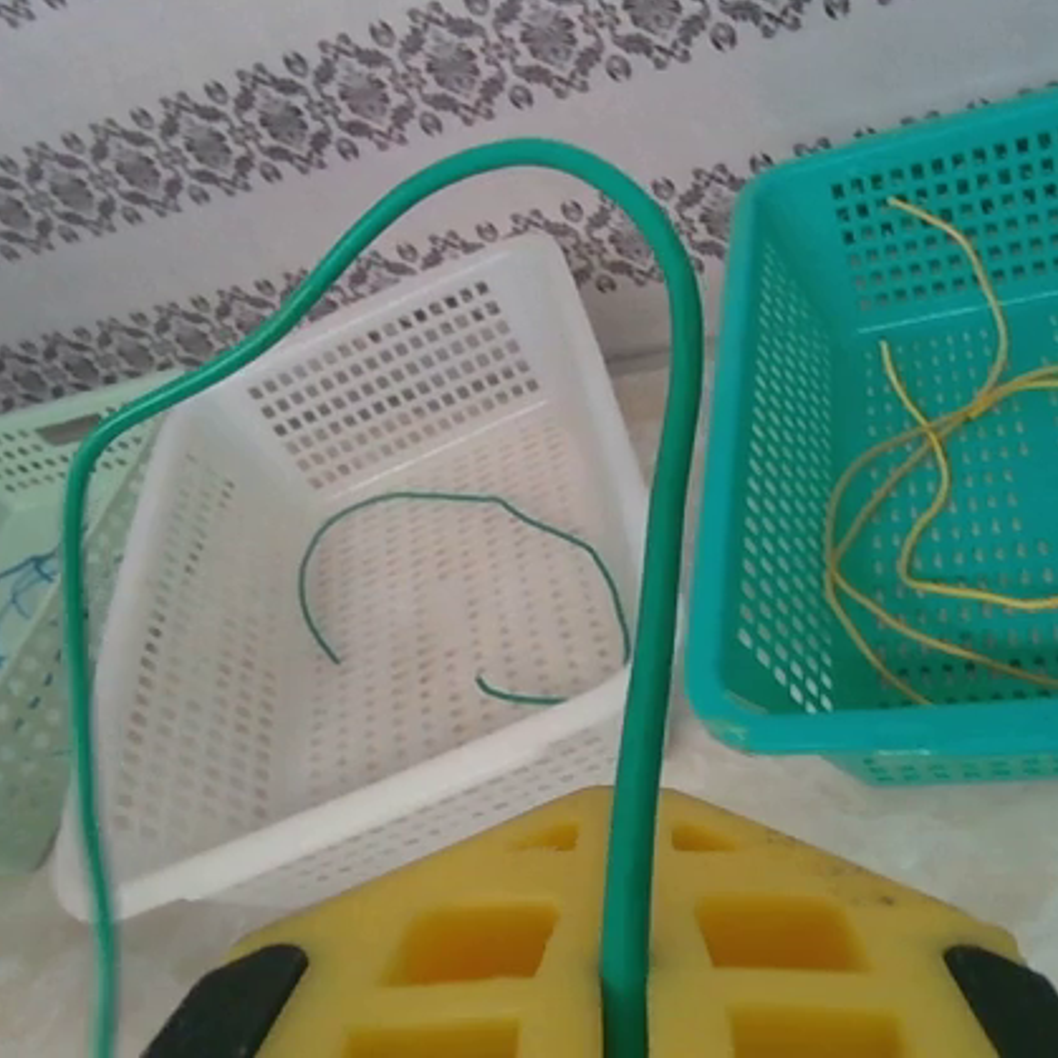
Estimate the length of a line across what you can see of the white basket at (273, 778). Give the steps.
True span ≈ 26.0 cm
Opposite edges: (96, 695), (639, 481)
Span in pixels = √((639 − 96)² + (695 − 481)²) = 584 px
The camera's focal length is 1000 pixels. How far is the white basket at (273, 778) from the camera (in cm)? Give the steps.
Depth = focal length × true span ÷ span in pixels = 1000 × 26.0 ÷ 584 = 44.5 cm
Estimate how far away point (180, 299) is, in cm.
71.5
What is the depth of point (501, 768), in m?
0.339
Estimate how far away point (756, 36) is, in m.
0.512
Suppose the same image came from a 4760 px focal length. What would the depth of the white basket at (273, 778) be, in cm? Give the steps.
Depth = focal length × true span ÷ span in pixels = 4760 × 26.0 ÷ 584 = 211.9 cm
